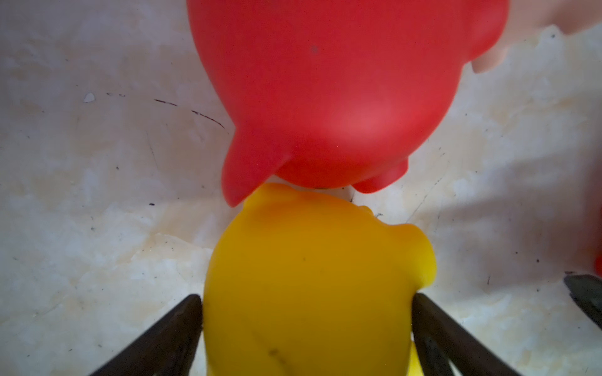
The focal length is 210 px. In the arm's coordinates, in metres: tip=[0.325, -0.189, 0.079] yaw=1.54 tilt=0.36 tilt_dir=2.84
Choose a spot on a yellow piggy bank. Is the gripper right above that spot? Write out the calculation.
Yellow piggy bank: pixel (339, 303)
Where the gripper would land: (294, 243)
Offset right in the picture ≈ 0.009 m
Offset up in the picture ≈ 0.017 m, after correcting for the viewing angle (in raw pixels, the point is below the landing spot)
Picture right, in the arm's axes = (cos(yaw), sin(yaw)) = (cos(1.54), sin(1.54)) = (0.031, 1.000)
Picture up, in the arm's axes = (-sin(yaw), cos(yaw)) = (-1.000, 0.031)
Move = offset right * picture right + offset up * picture up = 0.009 * (0.031, 1.000) + 0.017 * (-1.000, 0.031) = (-0.017, 0.010) m
Target = tip + move = (0.325, -0.189) + (-0.017, 0.010) = (0.308, -0.179) m
Length of the move = sqrt((-0.017)^2 + 0.010^2) = 0.01972 m
Lined up (within 0.02 m)? 0.01972 < 0.02, so yes
